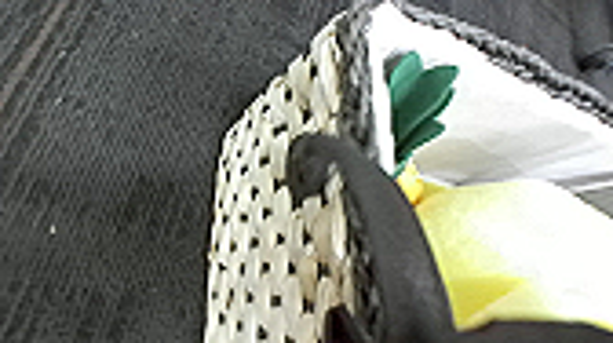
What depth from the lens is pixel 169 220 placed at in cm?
24.8

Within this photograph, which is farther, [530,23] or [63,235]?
[530,23]

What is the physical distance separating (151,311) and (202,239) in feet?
0.20

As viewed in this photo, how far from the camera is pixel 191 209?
258 mm

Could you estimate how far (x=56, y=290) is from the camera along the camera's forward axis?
0.20m

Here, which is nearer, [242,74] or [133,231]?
[133,231]

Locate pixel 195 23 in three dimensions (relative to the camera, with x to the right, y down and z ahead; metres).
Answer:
(-0.099, -0.145, 0.300)

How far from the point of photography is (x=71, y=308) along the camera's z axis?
0.678ft

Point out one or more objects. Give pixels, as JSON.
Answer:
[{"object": "basket", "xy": [282, 239]}]

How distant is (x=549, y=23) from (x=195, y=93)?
2.688ft

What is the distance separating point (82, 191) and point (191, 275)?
9.6cm

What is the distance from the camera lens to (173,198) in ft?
0.83

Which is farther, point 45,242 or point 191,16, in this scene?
point 191,16

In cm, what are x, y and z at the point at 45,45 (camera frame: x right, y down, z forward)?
(-18.7, -9.8, 23.6)

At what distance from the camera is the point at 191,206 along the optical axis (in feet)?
0.85

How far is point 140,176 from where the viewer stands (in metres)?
0.25

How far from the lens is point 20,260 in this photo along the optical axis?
0.20 m

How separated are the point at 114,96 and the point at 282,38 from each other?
17.9cm
